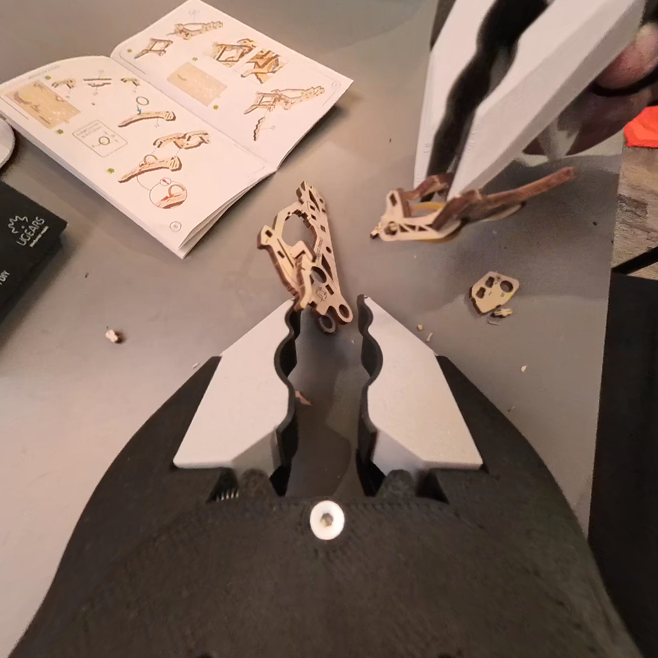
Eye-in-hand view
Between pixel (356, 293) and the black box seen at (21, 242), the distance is 7.1 inches.
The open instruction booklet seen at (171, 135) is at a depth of 7.1 inches.
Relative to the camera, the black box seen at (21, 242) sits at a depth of 5.7 inches.
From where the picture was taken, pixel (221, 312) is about 6.3 inches away.
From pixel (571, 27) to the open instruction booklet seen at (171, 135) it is 8.1 inches.
